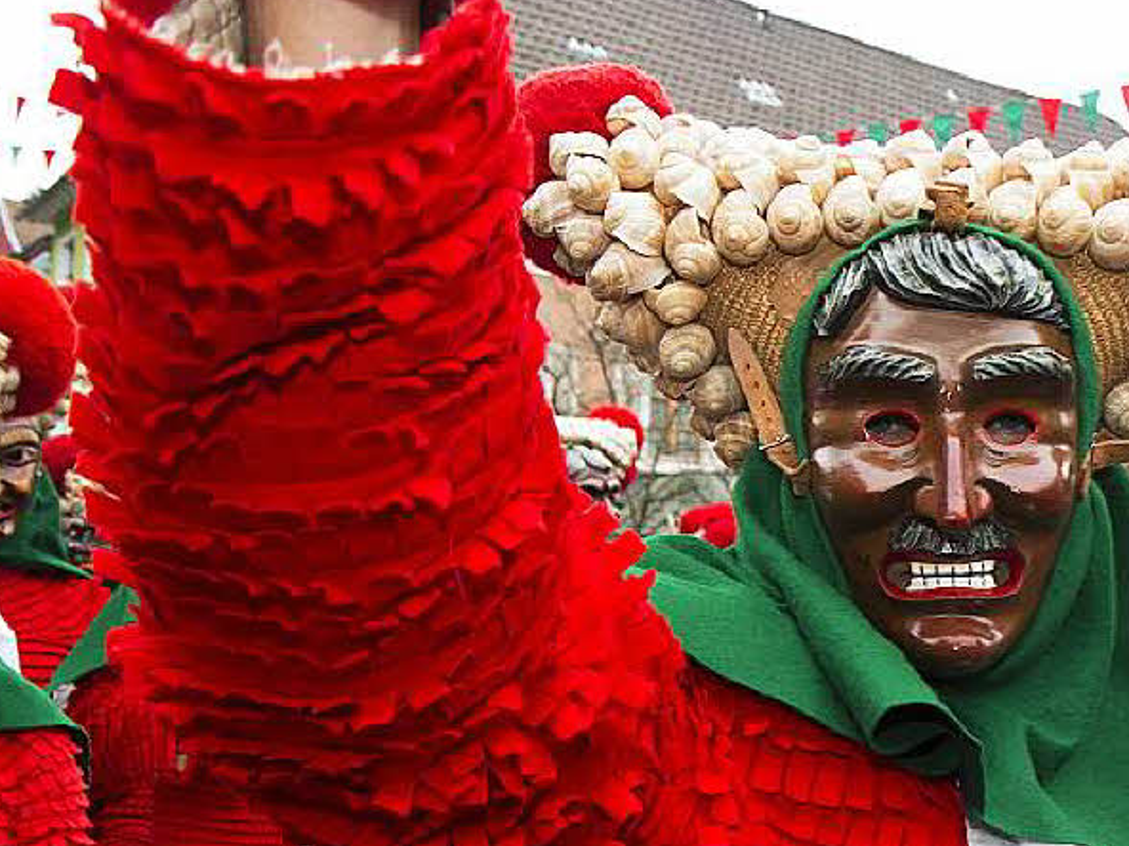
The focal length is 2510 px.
Operator: Is the camera more than 0.63 m away from the spot at (x=571, y=812)?
Robot: yes
Operator: How far does the camera sit from the spot at (x=952, y=275)? (in meters)
Robot: Somewhere near 1.44 m.
Operator: How long would a straight line from the red pompom located at (x=573, y=115) to the spot at (x=767, y=770) be? (in meters)
Robot: Around 0.41 m.
Operator: How far off is the spot at (x=571, y=812) from the snail shell hat located at (x=815, y=201)? (in meters)
Robot: That's roughly 0.40 m.
Operator: Camera-to-snail shell hat located at (x=815, y=201) range? (in meters)
Robot: Depth: 1.47 m.
